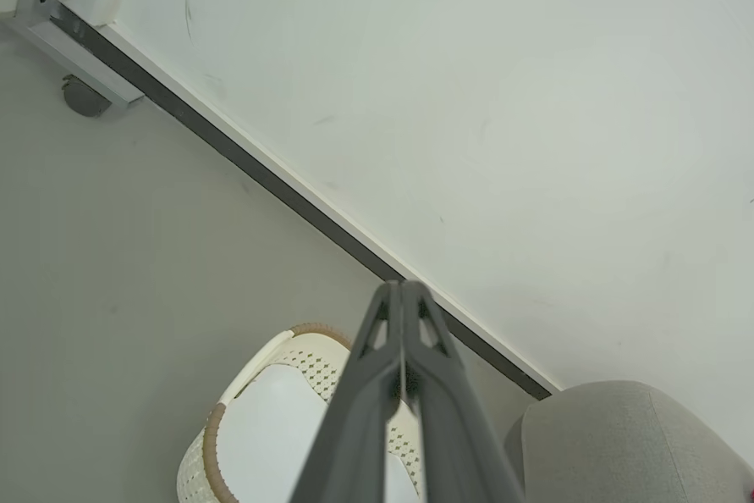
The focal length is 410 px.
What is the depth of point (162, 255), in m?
0.585
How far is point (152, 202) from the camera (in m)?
0.622
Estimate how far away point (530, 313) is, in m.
0.883
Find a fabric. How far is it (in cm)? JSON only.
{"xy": [637, 481], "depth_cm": 53.0}
